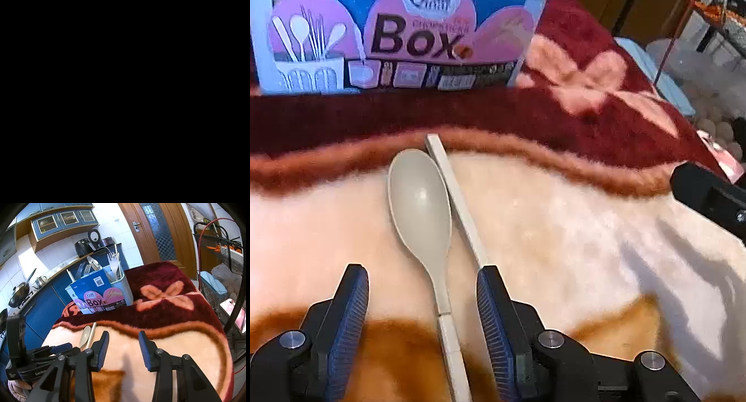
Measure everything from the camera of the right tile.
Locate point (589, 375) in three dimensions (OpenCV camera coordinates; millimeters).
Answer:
(23, 40, 71)

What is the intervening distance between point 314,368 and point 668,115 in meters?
0.35

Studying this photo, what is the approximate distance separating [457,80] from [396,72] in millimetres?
42

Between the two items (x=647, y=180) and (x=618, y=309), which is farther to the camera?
(x=647, y=180)

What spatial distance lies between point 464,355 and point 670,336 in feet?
0.38

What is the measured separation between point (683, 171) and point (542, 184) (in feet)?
0.26

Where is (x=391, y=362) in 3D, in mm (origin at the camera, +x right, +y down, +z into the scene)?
(-38, 63, 116)

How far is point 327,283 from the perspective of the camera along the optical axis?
0.407 ft

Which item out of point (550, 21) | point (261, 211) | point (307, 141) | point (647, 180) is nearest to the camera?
point (261, 211)

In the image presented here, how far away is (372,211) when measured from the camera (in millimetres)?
148

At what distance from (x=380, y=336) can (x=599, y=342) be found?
0.10 metres

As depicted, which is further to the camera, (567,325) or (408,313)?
(567,325)

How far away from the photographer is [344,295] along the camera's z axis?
0.09 metres

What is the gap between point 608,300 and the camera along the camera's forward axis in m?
0.17

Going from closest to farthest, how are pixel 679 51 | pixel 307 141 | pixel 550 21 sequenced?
1. pixel 307 141
2. pixel 550 21
3. pixel 679 51

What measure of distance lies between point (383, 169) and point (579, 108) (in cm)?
16.1

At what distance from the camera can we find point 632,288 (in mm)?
174

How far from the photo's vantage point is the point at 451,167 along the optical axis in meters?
0.17

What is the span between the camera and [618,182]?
21.9 cm

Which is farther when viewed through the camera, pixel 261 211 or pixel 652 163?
pixel 652 163

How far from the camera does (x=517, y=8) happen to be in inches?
7.36

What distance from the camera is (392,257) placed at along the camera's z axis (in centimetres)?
14.0

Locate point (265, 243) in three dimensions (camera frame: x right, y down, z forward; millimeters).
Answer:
(-98, 20, 122)
